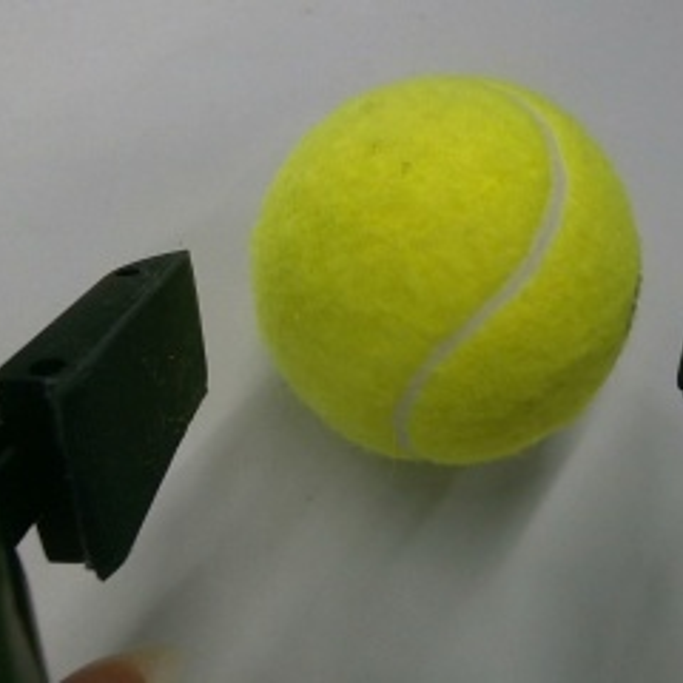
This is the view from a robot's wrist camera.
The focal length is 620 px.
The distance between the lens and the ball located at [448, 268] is 7.9 cm.
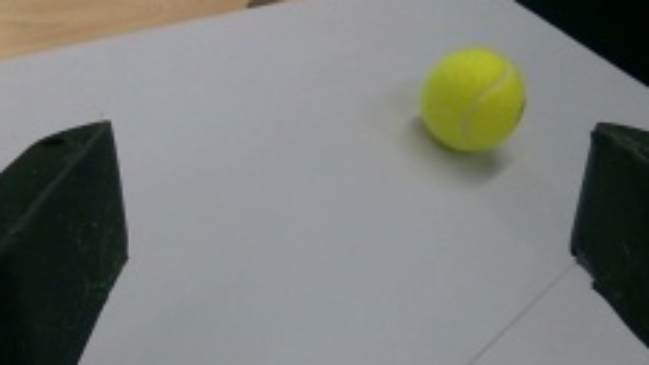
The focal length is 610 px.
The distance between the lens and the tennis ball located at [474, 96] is 36.7 cm.
